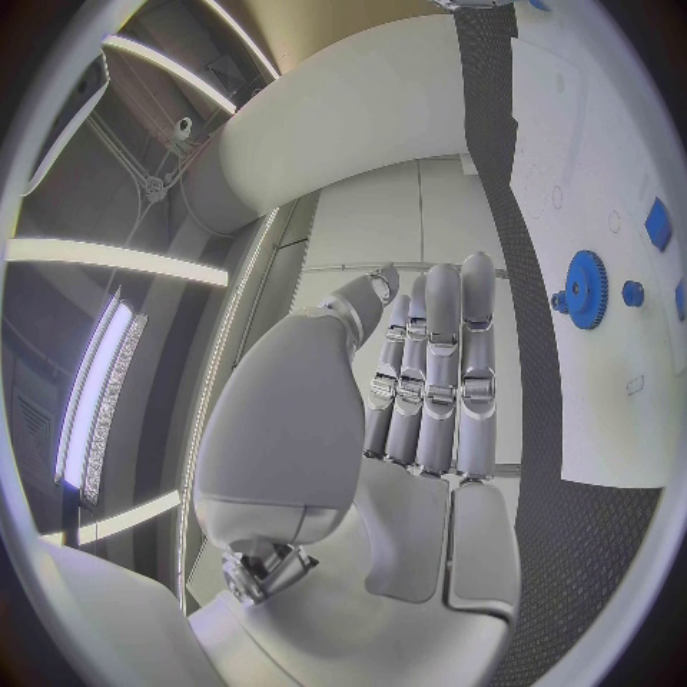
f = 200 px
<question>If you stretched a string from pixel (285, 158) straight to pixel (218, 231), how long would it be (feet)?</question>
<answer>2.8</answer>
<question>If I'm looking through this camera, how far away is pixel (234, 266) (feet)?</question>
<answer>4.2</answer>
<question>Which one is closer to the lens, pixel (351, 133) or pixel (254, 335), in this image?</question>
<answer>pixel (351, 133)</answer>
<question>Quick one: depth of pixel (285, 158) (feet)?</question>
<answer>3.0</answer>
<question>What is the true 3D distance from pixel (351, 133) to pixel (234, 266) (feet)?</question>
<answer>3.5</answer>
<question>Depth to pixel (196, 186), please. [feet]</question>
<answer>3.4</answer>
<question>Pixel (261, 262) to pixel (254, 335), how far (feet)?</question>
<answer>1.6</answer>
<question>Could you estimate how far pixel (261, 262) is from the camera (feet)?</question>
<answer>4.6</answer>
